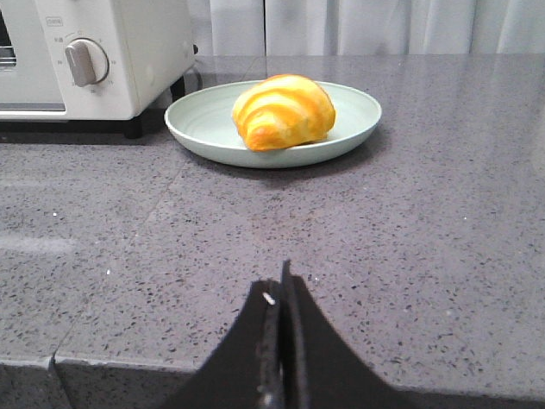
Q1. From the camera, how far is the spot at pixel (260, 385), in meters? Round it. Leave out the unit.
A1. 0.07

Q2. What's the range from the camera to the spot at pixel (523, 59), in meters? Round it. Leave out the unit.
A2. 0.65

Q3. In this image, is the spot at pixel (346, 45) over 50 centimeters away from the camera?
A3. Yes.

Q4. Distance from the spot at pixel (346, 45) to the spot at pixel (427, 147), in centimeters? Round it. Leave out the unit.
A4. 39

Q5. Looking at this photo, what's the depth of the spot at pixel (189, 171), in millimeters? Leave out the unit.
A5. 345

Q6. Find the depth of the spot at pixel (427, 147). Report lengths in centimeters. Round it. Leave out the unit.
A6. 37

